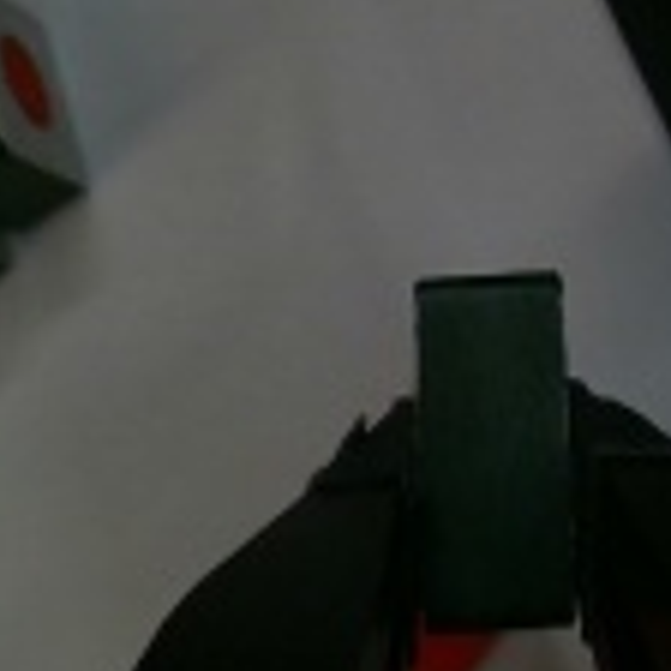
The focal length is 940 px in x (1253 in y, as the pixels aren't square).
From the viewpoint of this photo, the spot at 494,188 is 22.4 cm away.
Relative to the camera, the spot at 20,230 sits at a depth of 25.2 cm.
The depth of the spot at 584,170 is 22.0 cm.
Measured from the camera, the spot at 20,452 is 24.9 cm away.
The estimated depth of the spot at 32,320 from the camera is 25.0 cm.
